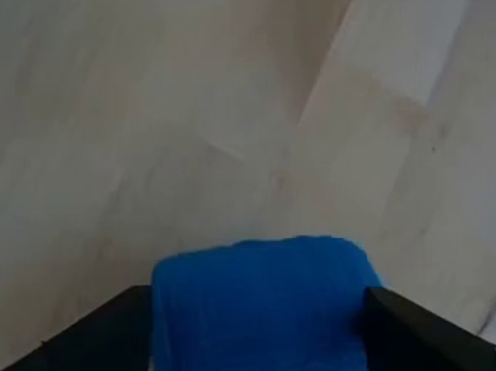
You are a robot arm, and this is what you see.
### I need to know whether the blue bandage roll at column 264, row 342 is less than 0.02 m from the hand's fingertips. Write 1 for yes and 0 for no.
1

